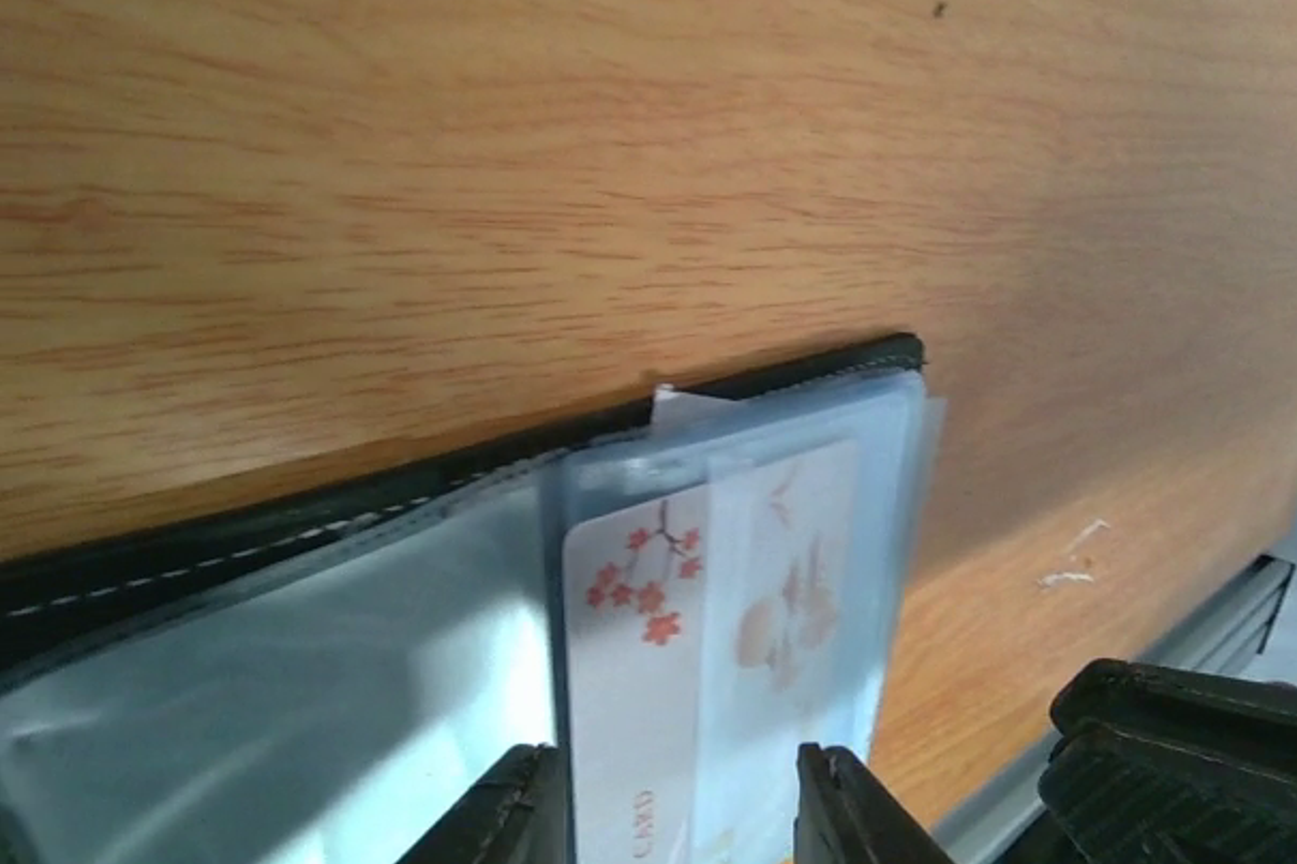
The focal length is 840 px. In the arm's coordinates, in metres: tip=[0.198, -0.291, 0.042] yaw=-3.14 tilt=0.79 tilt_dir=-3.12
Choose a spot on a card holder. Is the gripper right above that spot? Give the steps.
Card holder: pixel (249, 699)
Where the gripper would land: (551, 694)
Gap right in the picture ≈ -0.035 m
Gap up in the picture ≈ 0.017 m
Picture right, in the arm's axes = (cos(yaw), sin(yaw)) = (cos(-3.14), sin(-3.14)) = (-1.000, -0.002)
Picture up, in the arm's axes = (-sin(yaw), cos(yaw)) = (0.002, -1.000)
Move = gap right * picture right + gap up * picture up = -0.035 * (-1.000, -0.002) + 0.017 * (0.002, -1.000) = (0.035, -0.017) m
Goal = tip + move = (0.198, -0.291) + (0.035, -0.017) = (0.233, -0.308) m
Length of the move = sqrt(0.035^2 + (-0.017)^2) = 0.039 m
Lined up (within 0.02 m)? 0.039 >= 0.02, so no
